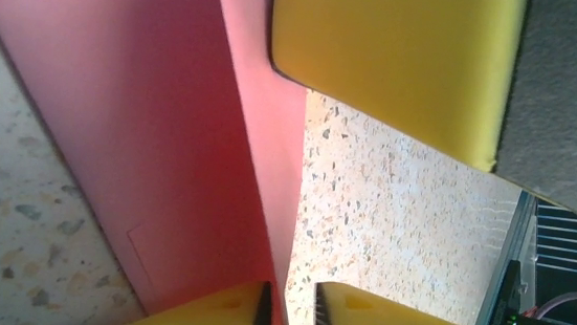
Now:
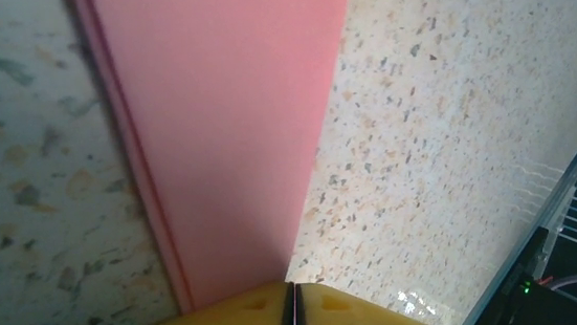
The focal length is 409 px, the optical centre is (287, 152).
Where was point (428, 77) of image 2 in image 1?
[345, 151]
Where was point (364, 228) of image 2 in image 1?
hidden
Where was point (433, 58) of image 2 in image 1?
[344, 136]
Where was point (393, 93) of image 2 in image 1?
[316, 170]
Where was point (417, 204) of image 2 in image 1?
[368, 258]
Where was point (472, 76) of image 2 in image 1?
[386, 141]
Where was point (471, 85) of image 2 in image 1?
[388, 149]
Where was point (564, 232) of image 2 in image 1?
[540, 260]
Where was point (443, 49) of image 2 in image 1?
[352, 127]
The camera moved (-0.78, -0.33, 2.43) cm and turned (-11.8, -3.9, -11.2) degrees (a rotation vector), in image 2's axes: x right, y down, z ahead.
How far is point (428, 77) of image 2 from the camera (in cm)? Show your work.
Same point in image 1: (345, 151)
Lens distortion: small
With the camera's turn undone = (345, 151) rotated by (11.8, 3.9, 11.2) degrees = (382, 80)
Shift in x = 382 - 428 = -46 px
Pixels from centre = 382 - 287 = 95 px
Depth = (focal length * move right - pixels from centre * move ahead) / shift = (409 * (-0.78) - 95 * 2.43) / (-46) = (-319.02 - 230.85) / (-46) = -549.87 / (-46) = 12.0 cm
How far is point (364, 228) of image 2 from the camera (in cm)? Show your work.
Same point in image 1: hidden, so can't triangulate
Depth ≈ 11.9 cm
